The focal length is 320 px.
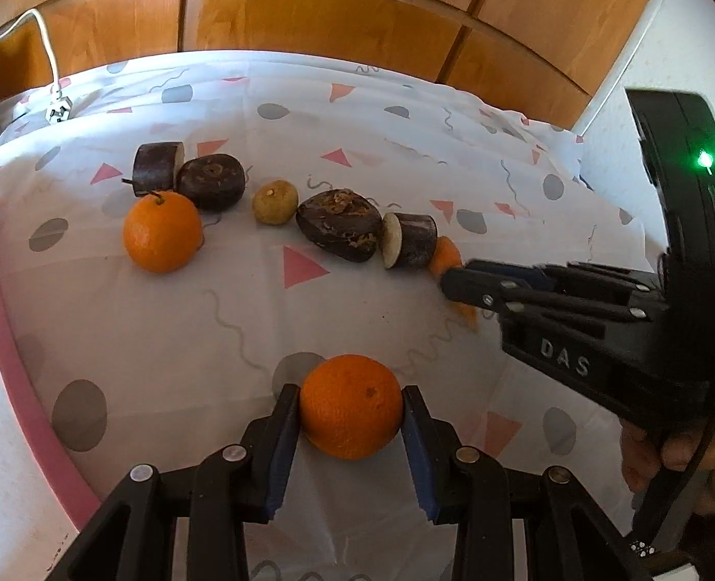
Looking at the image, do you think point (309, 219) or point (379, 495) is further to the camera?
point (309, 219)

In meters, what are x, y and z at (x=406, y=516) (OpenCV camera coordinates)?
(0.020, 0.088, 0.100)

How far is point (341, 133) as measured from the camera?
0.855 ft

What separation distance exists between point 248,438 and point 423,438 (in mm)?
51

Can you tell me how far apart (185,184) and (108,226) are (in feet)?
0.17

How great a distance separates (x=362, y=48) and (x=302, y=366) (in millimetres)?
431

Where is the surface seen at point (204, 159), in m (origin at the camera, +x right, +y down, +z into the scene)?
(-0.090, -0.079, 0.160)

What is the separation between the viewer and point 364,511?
0.320 ft

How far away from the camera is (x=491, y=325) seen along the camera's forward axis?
178 mm

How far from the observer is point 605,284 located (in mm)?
122

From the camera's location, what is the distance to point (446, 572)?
0.09 meters

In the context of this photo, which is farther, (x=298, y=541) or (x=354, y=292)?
(x=354, y=292)

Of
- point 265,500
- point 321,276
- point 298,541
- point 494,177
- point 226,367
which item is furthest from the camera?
point 494,177

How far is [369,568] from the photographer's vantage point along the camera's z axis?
8.3 centimetres

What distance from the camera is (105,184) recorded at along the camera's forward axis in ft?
0.50

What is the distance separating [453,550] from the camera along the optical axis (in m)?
0.09

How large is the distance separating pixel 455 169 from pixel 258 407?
10.85 inches

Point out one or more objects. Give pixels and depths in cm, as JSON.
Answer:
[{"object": "orange", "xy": [350, 407], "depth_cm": 9.3}]
